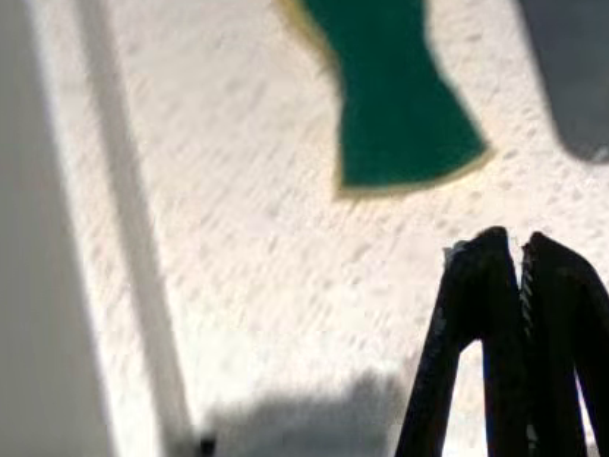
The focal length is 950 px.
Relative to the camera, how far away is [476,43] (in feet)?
1.216

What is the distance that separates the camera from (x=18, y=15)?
326mm

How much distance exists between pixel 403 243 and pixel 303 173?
46mm

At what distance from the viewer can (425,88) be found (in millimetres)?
359

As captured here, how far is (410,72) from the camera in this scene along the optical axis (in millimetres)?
361

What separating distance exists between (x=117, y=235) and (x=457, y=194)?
0.399 feet

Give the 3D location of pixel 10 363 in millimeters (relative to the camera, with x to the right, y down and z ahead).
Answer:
(-69, 33, 238)

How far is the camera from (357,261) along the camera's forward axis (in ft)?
1.150

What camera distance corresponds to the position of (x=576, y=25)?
614 millimetres

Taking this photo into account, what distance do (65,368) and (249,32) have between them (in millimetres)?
163

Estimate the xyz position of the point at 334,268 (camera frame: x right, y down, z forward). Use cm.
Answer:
(1.2, 1.5, 35.1)

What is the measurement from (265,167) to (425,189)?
0.060 m

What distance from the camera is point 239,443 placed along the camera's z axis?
1.104 feet

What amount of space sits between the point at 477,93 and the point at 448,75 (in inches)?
0.52

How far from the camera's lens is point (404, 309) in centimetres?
34.3

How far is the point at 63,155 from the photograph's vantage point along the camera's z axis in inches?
12.78

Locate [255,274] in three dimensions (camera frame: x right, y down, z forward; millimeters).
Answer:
(-16, 17, 354)

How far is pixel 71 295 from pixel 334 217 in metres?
0.103
